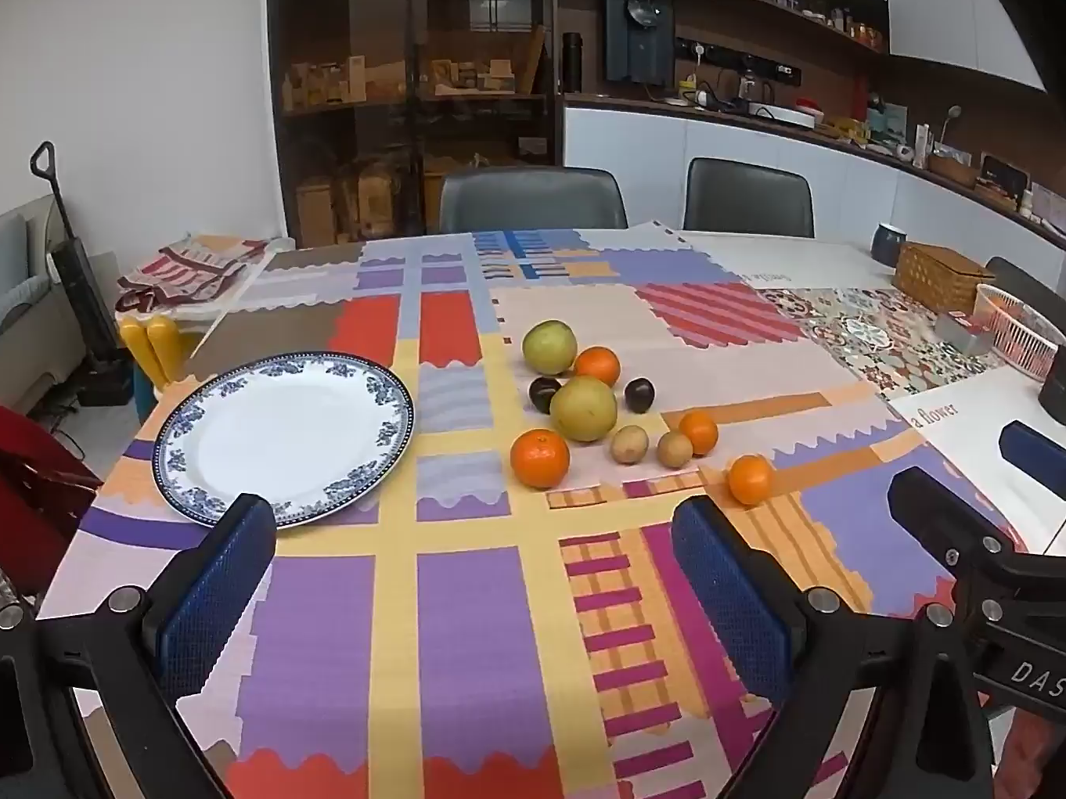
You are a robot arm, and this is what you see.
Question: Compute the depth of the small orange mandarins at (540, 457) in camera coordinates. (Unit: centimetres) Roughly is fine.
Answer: 31 centimetres

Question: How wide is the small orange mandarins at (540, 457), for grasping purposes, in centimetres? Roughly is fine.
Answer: 4 centimetres

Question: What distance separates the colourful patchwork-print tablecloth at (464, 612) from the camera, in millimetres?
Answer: 240 millimetres

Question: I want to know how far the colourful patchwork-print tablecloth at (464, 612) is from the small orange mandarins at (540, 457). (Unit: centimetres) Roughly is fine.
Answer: 11 centimetres

